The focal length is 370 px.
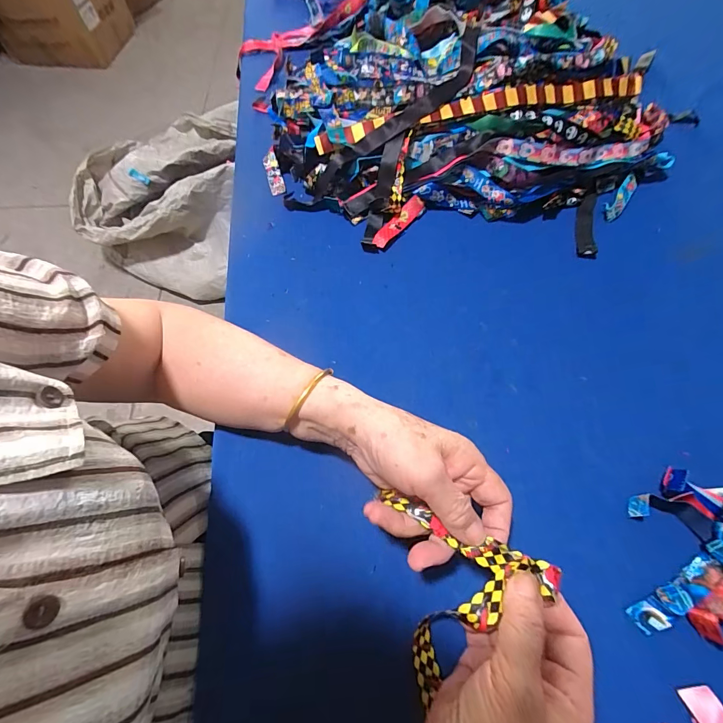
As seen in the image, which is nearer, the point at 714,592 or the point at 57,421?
the point at 57,421

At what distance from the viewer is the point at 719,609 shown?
0.293 metres

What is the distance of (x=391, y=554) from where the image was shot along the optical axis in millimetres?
315

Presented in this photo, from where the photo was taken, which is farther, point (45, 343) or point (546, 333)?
point (546, 333)

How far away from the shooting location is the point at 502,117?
46.0 centimetres

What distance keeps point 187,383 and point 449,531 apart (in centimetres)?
24.5

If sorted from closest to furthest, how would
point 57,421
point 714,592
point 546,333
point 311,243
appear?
point 57,421 → point 714,592 → point 546,333 → point 311,243

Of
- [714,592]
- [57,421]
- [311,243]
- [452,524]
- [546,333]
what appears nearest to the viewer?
[57,421]

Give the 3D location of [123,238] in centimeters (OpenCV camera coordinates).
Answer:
(-75.4, -38.9, 115.4)

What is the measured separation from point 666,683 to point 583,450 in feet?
0.563

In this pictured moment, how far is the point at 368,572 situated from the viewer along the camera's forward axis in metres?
0.311

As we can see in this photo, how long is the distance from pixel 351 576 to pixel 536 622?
14.3cm

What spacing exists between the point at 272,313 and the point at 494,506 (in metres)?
0.295

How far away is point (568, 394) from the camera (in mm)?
381

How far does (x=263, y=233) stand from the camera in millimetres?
471

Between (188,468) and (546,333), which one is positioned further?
(546,333)

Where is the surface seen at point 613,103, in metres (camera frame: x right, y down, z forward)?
(0.326, -0.335, 0.487)

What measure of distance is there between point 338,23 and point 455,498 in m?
0.789

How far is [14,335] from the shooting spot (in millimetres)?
207

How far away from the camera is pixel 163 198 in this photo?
3.517 feet

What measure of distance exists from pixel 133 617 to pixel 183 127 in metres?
1.632

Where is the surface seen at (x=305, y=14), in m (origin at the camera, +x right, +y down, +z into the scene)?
(-0.111, -0.695, 0.735)

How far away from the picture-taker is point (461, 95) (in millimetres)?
464
